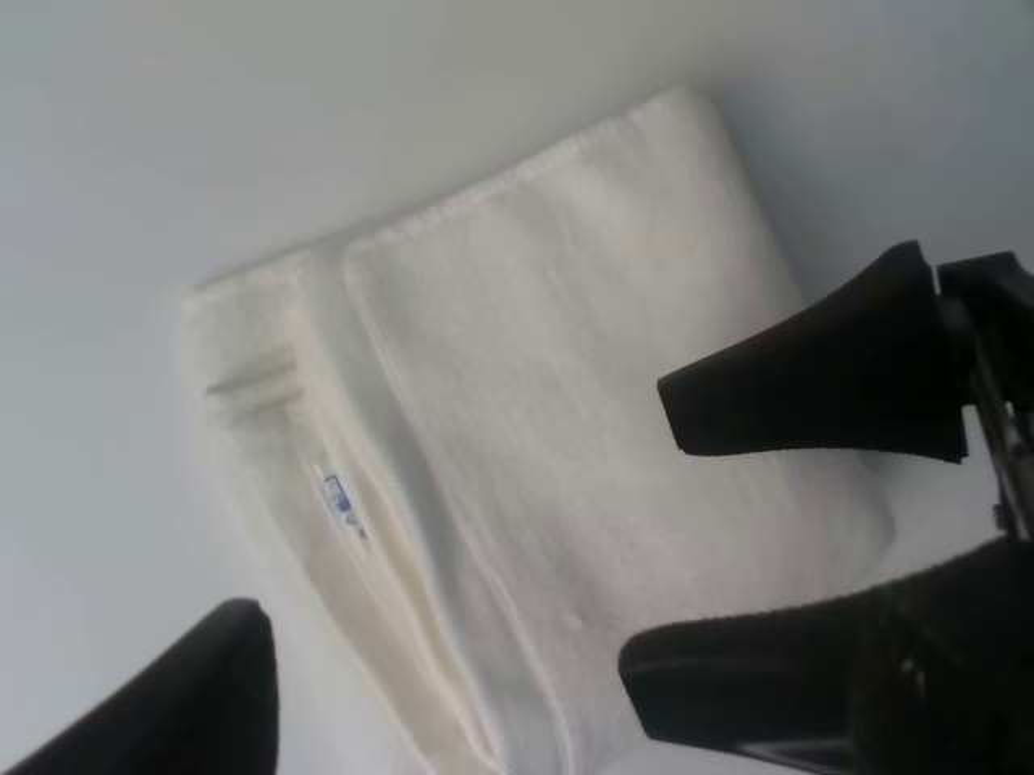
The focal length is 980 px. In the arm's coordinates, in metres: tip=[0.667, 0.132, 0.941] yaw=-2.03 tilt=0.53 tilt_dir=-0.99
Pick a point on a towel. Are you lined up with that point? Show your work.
Towel: at (533, 438)
Spot straight below the gripper: (366, 518)
Error right in the image ≈ 0.048 m
Error up in the image ≈ 0.023 m
Image right, in the arm's axes = (cos(yaw), sin(yaw)) = (cos(-2.03), sin(-2.03)) = (-0.443, -0.896)
Image up, in the arm's axes = (-sin(yaw), cos(yaw)) = (0.896, -0.443)
Move = error right * image right + error up * image up = 0.048 * (-0.443, -0.896) + 0.023 * (0.896, -0.443) = (-0.001, -0.053) m
Target = tip + move = (0.667, 0.132) + (-0.001, -0.053) = (0.666, 0.079) m
Length of the move = sqrt((-0.001)^2 + (-0.053)^2) = 0.053 m
Lined up (within 0.02 m)? 0.053 >= 0.02, so no
